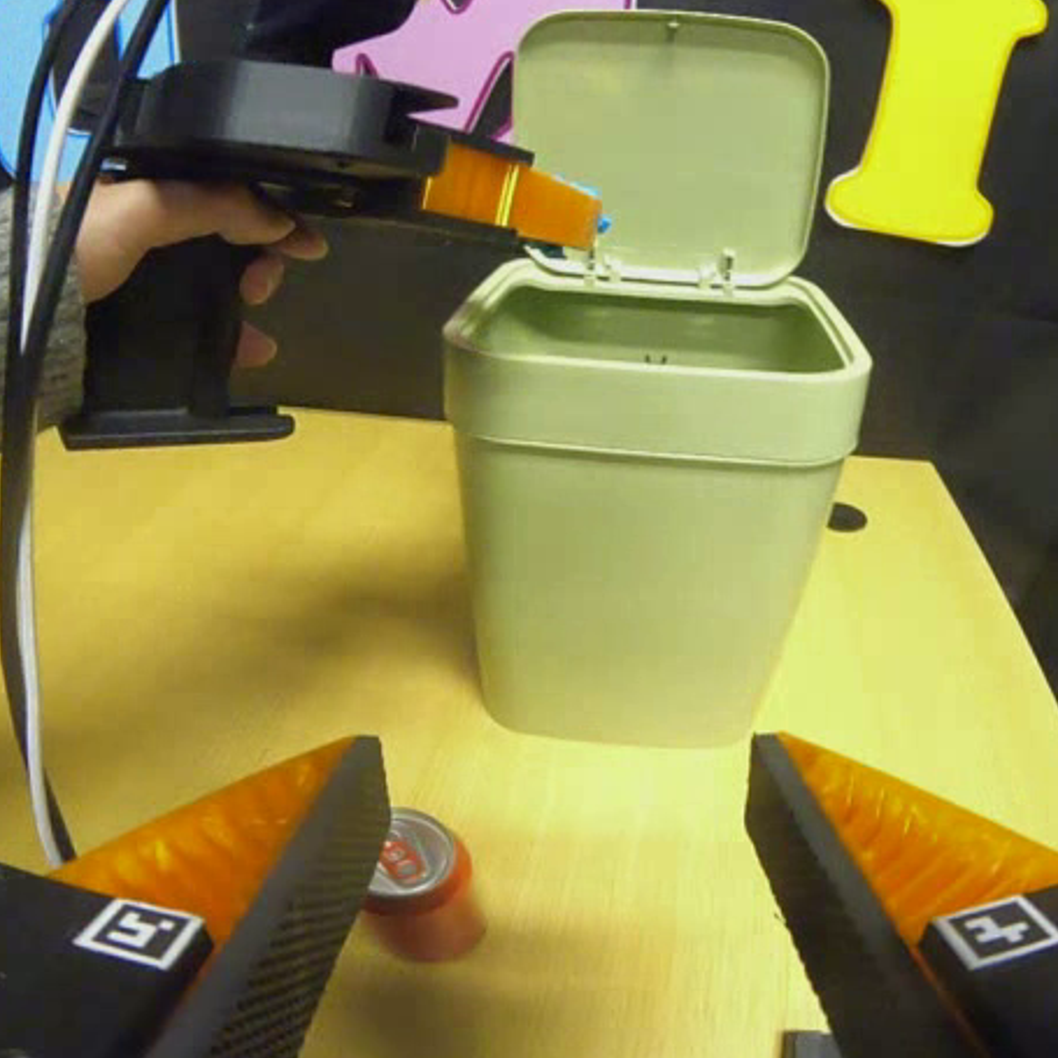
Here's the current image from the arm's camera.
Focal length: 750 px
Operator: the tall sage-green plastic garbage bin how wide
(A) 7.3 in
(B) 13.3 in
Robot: (A) 7.3 in
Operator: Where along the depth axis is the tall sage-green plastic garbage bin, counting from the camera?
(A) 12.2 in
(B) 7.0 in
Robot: (A) 12.2 in
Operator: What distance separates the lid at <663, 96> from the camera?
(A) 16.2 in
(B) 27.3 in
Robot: (A) 16.2 in
